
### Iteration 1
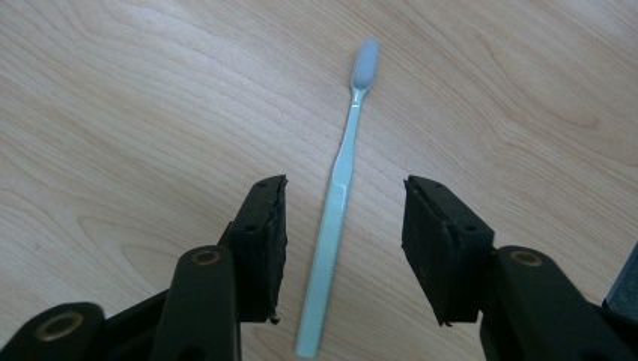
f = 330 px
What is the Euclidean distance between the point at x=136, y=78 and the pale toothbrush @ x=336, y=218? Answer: 14.1 cm
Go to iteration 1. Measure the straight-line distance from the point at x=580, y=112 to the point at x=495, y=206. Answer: 8.4 cm

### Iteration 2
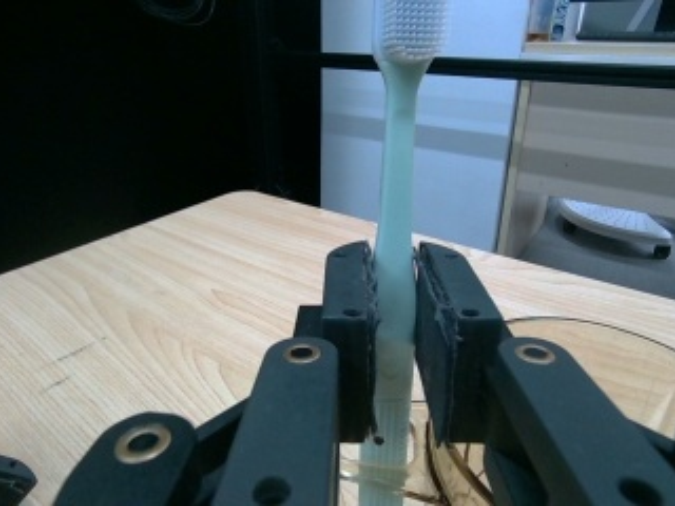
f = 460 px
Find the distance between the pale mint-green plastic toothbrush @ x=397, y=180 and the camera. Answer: 10.0 cm
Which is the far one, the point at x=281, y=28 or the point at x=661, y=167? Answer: The point at x=281, y=28
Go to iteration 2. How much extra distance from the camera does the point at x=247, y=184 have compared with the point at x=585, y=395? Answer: 171.1 cm
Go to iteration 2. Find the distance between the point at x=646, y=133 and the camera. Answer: 119.1 cm
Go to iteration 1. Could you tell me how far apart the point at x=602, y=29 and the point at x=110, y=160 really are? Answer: 31.7 cm
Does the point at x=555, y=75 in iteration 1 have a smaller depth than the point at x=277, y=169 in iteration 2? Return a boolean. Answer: True
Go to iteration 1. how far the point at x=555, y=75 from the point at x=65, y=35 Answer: 29.8 cm
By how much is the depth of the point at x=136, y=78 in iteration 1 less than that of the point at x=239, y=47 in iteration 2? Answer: 136.5 cm
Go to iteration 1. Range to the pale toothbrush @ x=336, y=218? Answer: 19.2 cm
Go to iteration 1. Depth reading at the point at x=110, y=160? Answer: 18.4 cm
